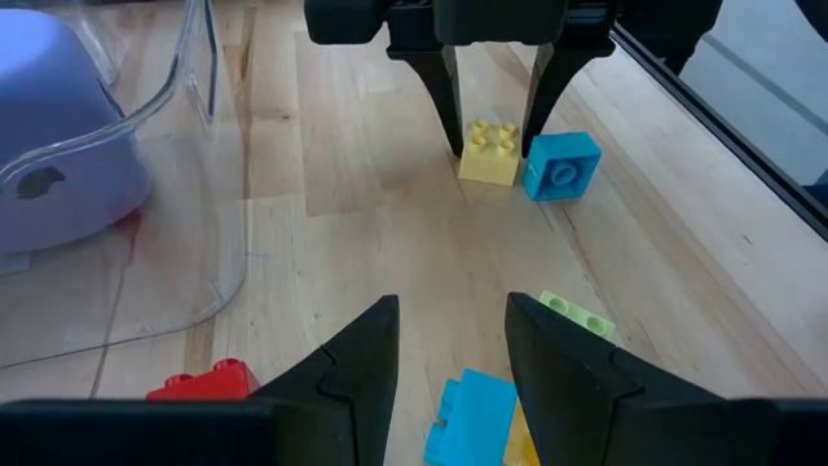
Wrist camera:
Query: A horizontal scan of the image sees the red block seen at (228, 382) before the blue block seen at (564, 154). At which edge, right or left, does the scan finish?
Result: right
Query: A gripper starting at the camera moves straight at a fixed speed. Which of the red block seen at (228, 382) or the yellow block seen at (489, 161) takes less time to reach?
Result: the red block
Query: Which side of the frame, right or left, would you cut away to lose the yellow block seen at (489, 161) while keeping the red block seen at (228, 382)?
Result: right
Query: At a constant speed, which of the red block seen at (228, 382) or the blue block seen at (564, 154) would the camera reach sooner if heading straight for it?
Result: the red block
Query: If the image were rotated 180 degrees, which side would the blue block seen at (564, 154) be on, right or left?
Result: left
